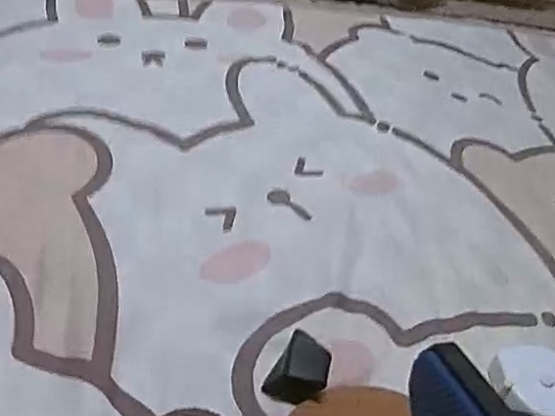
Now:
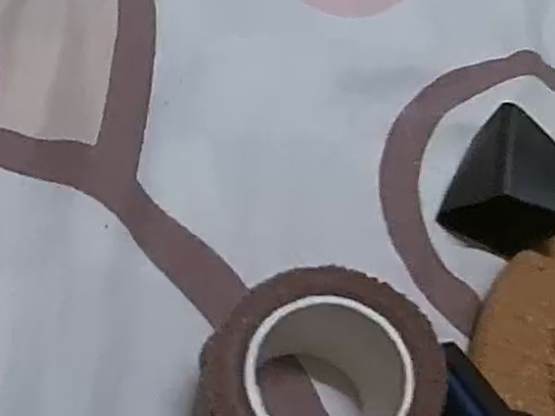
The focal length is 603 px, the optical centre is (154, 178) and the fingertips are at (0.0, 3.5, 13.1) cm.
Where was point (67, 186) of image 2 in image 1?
[78, 379]
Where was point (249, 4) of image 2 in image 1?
[169, 278]
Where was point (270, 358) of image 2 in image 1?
out of view
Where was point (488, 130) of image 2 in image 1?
[287, 345]
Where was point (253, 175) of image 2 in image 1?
[167, 372]
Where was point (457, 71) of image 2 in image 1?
[285, 311]
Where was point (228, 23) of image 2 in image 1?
[158, 290]
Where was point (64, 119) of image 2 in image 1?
[73, 347]
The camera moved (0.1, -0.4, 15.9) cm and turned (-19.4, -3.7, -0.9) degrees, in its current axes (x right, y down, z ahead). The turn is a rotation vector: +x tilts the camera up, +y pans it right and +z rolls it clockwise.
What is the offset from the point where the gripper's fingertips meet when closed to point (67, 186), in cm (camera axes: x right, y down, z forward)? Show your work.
Same point in image 1: (78, 379)
Lens distortion: too large to triangulate
Depth by eye ≈ 14.1 cm
Right of the camera = (x − centre x) × depth ÷ focal length = (67 − 154) × 14.1 ÷ 603 = -2.0 cm
Down from the camera = (y − centre y) × depth ÷ focal length = (186 − 178) × 14.1 ÷ 603 = 0.2 cm
Offset = (right, down, depth) − fingertips = (-2.0, 0.2, 14.1) − (0.0, 3.5, 13.1) = (-2.0, -3.3, 1.0) cm
Is that point where the fingertips would close? no
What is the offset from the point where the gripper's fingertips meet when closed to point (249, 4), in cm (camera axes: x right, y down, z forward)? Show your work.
Same point in image 1: (169, 278)
Lens distortion: too large to triangulate
Depth by eye ≈ 18.2 cm
Right of the camera ≈ 3.0 cm
Down from the camera ≈ -5.4 cm
Offset = (right, down, depth) − fingertips = (3.0, -5.4, 18.2) − (0.0, 3.5, 13.1) = (3.0, -8.9, 5.1) cm
Is that point where the fingertips would close? no
